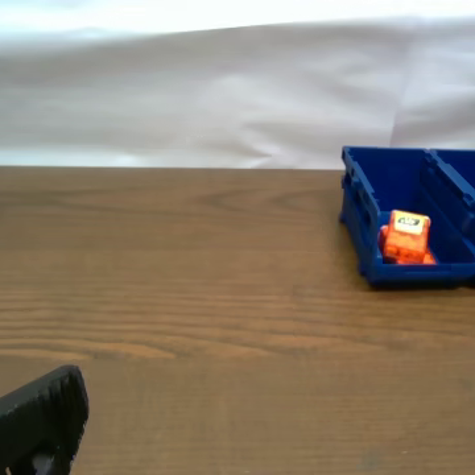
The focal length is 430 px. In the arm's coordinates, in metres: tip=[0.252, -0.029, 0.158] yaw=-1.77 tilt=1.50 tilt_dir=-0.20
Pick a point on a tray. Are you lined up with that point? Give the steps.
Tray: at (400, 269)
Going straight down, the gripper lands: below the picture
Error right in the picture ~ 0.092 m
Error up in the picture ~ 0.246 m
Picture right, in the arm's axes = (cos(yaw), sin(yaw)) = (cos(-1.77), sin(-1.77)) = (-0.198, -0.980)
Picture up, in the arm's axes = (-sin(yaw), cos(yaw)) = (0.980, -0.198)
Move = error right * picture right + error up * picture up = 0.092 * (-0.198, -0.980) + 0.246 * (0.980, -0.198) = (0.223, -0.139) m
Target = tip + move = (0.252, -0.029) + (0.223, -0.139) = (0.475, -0.168) m
Length of the move = sqrt(0.223**2 + (-0.139)**2) = 0.263 m
Lined up (within 0.02 m)? 0.263 >= 0.02, so no
